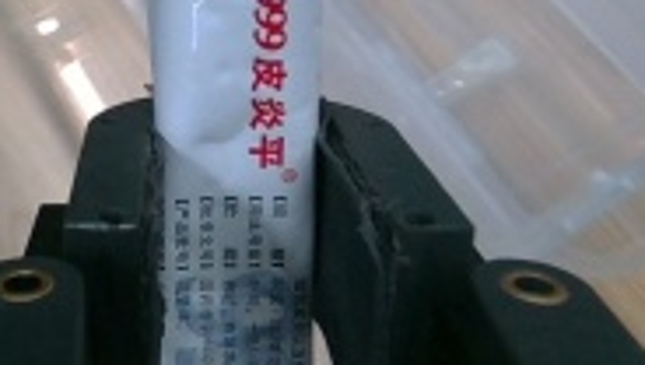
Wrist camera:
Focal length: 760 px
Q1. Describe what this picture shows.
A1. A dark gripper holds a white tube with red Chinese lettering, with clear plastic containers on a pale wood-grain surface behind it.

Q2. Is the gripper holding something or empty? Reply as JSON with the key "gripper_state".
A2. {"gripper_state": "holding something"}

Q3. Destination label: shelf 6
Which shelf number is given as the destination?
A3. The destination is shelf 6.

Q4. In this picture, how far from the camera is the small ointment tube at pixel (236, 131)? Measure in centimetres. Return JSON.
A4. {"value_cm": 9.2}

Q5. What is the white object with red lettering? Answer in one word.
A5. Tube

